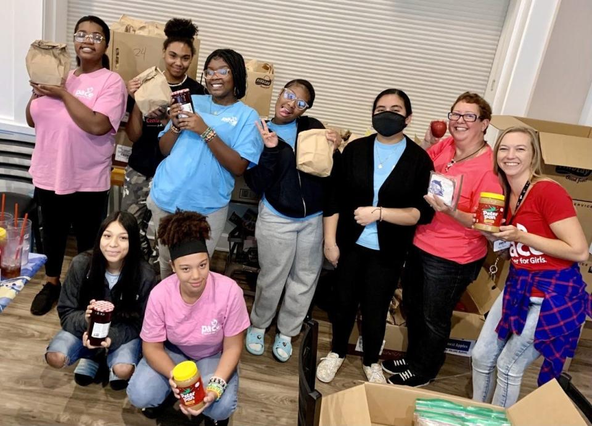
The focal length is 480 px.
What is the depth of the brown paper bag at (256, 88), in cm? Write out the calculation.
Opposite edges: (263, 61), (260, 116)
True size ~ 33.6 cm
Apparent size = sqrt((263 - 260)**2 + (116 - 61)**2) = 55 px
Distance = focal length * true size / apparent size = 480 * 33.6 / 55 = 293.2 cm
